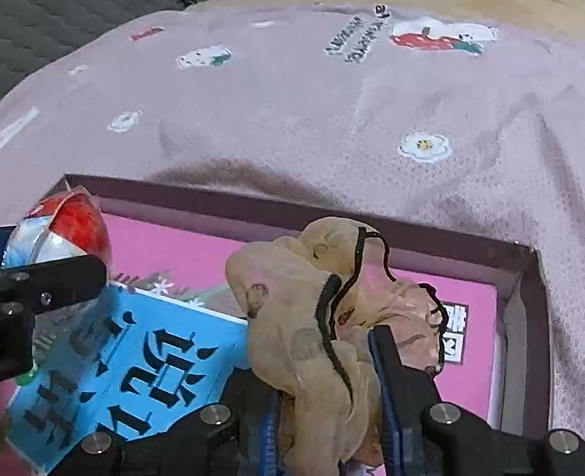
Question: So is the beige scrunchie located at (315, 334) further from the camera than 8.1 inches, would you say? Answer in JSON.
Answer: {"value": false}

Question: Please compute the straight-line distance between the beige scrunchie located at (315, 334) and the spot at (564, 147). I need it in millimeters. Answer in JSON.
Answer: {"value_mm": 256}

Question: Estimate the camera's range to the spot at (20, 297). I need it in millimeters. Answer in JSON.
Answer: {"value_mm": 107}

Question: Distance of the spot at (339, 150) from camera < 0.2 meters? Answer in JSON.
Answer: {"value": false}

